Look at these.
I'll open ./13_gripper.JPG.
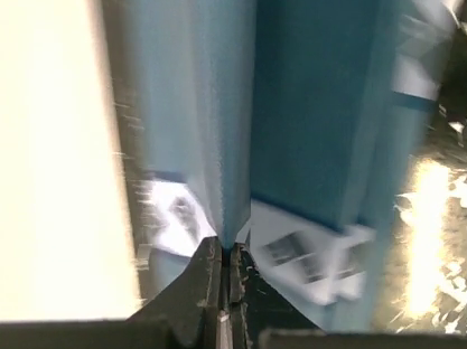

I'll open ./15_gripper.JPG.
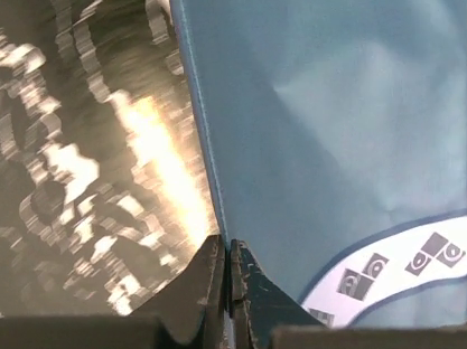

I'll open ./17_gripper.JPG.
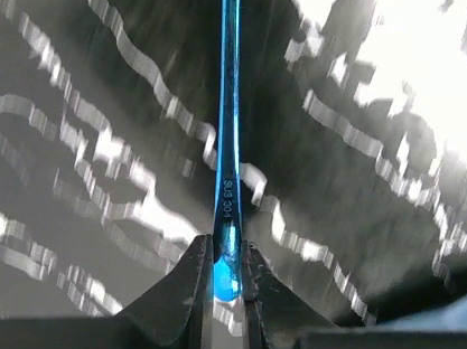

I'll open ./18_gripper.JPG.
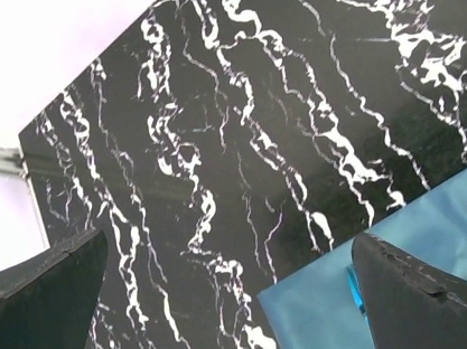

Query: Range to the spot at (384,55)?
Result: It's roughly 0.389 m from the lens.
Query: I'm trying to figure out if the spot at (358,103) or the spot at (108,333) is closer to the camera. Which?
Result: The spot at (358,103) is nearer.
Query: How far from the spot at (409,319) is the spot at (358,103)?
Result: Around 0.315 m, point to point.
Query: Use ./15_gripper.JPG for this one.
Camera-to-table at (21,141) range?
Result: About 0.299 m.
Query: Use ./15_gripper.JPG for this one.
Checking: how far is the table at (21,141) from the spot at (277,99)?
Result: Estimated: 0.177 m.
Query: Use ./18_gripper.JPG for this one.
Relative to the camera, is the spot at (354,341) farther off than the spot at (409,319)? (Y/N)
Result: Y.
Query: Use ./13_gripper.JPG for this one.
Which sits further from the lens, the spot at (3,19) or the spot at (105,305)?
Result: The spot at (105,305) is further.
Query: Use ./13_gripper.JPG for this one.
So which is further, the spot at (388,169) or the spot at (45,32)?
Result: the spot at (45,32)
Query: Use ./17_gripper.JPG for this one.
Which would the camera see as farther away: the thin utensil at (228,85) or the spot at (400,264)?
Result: That's the spot at (400,264).
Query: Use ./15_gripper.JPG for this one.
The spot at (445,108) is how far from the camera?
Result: Its depth is about 0.293 m.
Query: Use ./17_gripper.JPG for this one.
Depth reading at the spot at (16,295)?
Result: 0.198 m, roughly.
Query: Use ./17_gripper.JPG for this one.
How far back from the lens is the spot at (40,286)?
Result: Somewhere near 0.193 m.
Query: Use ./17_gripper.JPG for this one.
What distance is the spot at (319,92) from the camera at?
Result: Roughly 0.138 m.
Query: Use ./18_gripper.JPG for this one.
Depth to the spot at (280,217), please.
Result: Looks like 0.419 m.
